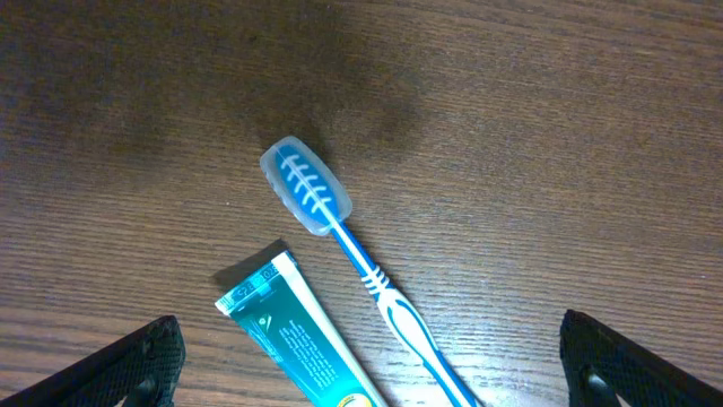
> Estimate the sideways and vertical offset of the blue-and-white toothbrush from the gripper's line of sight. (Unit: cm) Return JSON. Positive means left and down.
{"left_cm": 1.8, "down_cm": -2.3}
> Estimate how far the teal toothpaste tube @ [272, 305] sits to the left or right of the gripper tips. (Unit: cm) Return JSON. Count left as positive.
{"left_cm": 3.4}
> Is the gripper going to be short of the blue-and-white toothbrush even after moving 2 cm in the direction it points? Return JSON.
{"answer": true}
